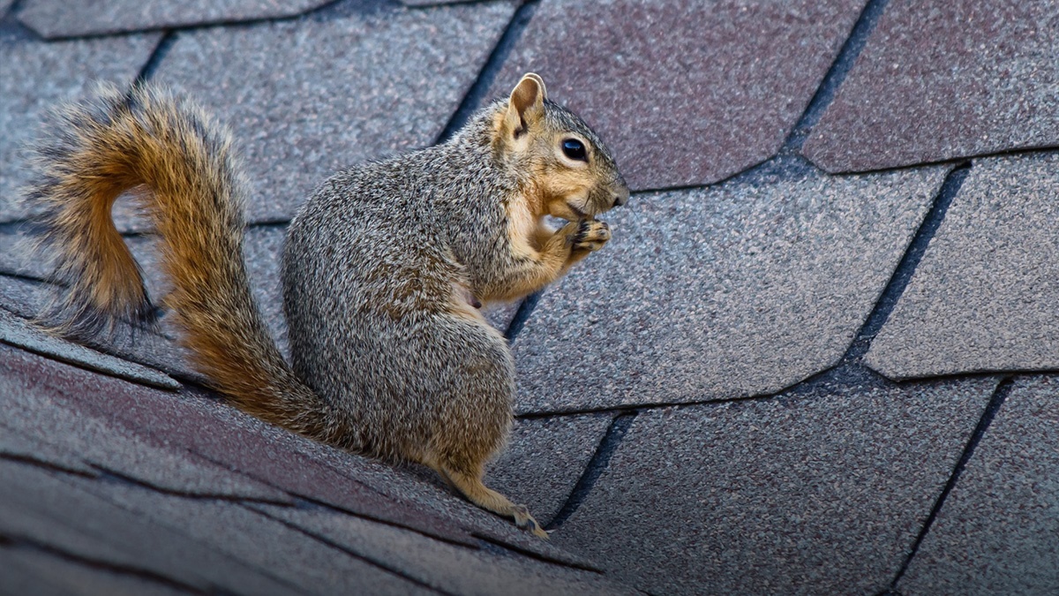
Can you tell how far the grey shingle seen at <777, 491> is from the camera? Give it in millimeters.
743 millimeters
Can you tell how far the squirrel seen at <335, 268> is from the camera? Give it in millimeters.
736 millimeters
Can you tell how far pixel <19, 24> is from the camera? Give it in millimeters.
1014 millimeters
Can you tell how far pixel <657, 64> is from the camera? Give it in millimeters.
890 millimeters
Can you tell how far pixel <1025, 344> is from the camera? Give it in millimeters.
763 millimeters
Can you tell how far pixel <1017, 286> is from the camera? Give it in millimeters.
777 millimeters
